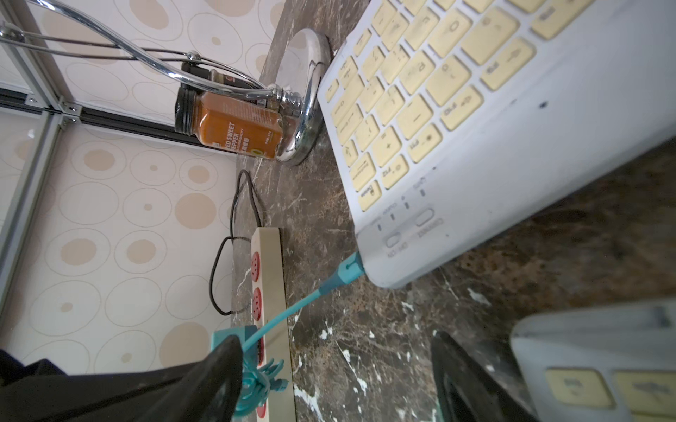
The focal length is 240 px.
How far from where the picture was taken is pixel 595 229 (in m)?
0.075

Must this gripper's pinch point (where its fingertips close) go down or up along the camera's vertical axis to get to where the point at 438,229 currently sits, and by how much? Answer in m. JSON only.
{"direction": "up", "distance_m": 0.044}

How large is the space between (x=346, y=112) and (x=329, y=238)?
10.9cm

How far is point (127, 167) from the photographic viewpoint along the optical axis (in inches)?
25.24

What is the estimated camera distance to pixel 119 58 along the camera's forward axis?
0.467 meters

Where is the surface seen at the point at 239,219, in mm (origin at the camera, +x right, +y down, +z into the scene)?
(-250, 23, 612)

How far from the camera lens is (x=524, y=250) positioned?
3.58 inches

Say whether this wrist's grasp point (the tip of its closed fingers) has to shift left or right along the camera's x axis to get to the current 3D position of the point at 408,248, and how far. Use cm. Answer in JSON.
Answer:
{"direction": "right", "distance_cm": 2.8}

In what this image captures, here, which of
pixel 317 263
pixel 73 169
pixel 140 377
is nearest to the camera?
pixel 140 377

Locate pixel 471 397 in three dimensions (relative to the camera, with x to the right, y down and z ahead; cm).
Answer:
(3.9, 5.0, 6.7)

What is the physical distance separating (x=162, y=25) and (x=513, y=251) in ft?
2.171

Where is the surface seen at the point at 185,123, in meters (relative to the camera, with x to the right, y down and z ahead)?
(-0.151, -0.081, 0.236)

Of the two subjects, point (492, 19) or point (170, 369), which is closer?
point (492, 19)

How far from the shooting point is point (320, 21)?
275 mm

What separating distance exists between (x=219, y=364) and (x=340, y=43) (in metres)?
0.256

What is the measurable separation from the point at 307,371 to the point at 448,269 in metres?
0.186

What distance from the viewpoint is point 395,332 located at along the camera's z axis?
0.142 metres

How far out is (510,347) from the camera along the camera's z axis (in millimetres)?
92

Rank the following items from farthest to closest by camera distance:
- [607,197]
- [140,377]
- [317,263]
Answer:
1. [317,263]
2. [140,377]
3. [607,197]

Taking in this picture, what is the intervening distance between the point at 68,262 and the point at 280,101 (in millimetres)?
633

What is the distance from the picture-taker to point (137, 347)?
0.545 meters

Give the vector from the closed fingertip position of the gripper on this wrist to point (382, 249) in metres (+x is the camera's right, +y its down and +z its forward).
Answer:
(0.019, -0.035, 0.007)

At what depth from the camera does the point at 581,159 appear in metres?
0.063

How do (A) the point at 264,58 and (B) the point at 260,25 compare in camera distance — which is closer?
(B) the point at 260,25

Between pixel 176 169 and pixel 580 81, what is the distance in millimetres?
845

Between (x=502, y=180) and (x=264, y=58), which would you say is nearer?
(x=502, y=180)

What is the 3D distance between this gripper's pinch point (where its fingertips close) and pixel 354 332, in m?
0.087
